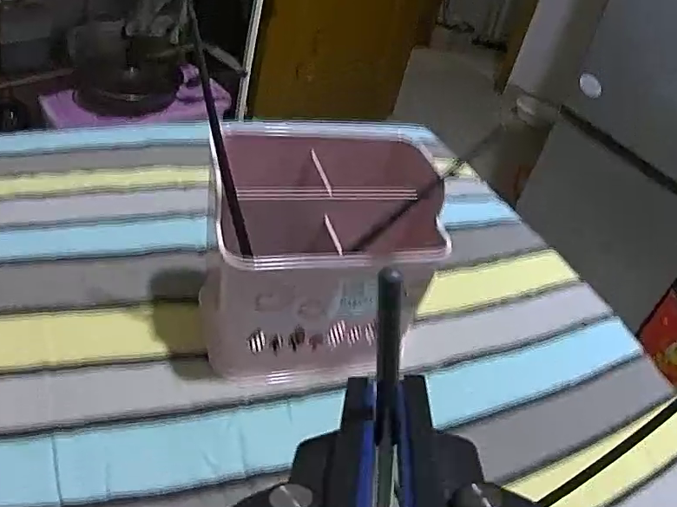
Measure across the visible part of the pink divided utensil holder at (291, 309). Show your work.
Real size ≈ 16.3 cm
Opposite edges: (317, 370), (336, 135)
Size in pixels = sqrt((336 - 317)^2 + (370 - 135)^2) = 236 px
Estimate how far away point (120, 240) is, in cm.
40.9
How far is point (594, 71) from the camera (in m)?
1.170
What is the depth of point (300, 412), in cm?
33.8
